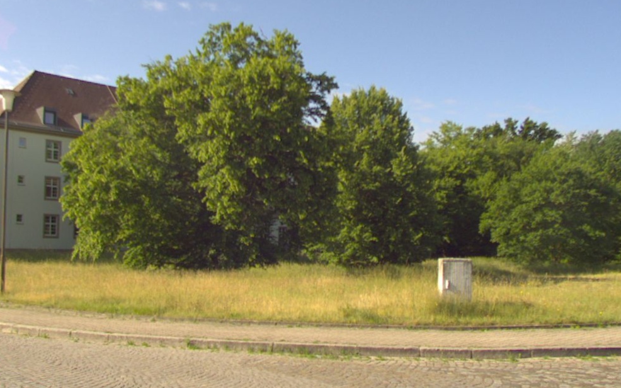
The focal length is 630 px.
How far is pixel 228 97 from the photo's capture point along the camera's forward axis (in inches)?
1031

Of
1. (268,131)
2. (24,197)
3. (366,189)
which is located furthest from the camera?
(24,197)

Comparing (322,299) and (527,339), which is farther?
(322,299)

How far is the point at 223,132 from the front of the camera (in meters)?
25.3

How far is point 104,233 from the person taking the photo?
24.5 metres

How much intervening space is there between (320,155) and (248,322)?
15931 millimetres

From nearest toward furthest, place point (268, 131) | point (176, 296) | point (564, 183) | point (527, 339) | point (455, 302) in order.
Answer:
point (527, 339) → point (455, 302) → point (176, 296) → point (268, 131) → point (564, 183)

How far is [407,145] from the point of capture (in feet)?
145

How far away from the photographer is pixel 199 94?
28249mm

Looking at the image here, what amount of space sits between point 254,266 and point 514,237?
31142 mm

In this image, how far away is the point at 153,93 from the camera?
29.5 metres

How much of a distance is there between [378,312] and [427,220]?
32.9 meters

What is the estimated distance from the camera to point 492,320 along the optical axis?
1195 cm

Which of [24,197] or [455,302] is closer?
[455,302]

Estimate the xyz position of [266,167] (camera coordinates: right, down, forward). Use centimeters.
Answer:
(-182, -105, 2558)

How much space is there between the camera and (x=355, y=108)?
42945 millimetres

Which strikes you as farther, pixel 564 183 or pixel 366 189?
pixel 564 183

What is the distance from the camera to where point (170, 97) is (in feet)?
99.2

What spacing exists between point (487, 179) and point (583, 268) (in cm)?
2221

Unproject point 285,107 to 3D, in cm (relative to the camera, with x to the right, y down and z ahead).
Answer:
(-106, -347, 2616)

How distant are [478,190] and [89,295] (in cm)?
6174

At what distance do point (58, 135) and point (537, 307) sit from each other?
54449mm

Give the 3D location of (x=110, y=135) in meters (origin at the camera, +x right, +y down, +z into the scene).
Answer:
(-8.90, -2.55, 27.62)
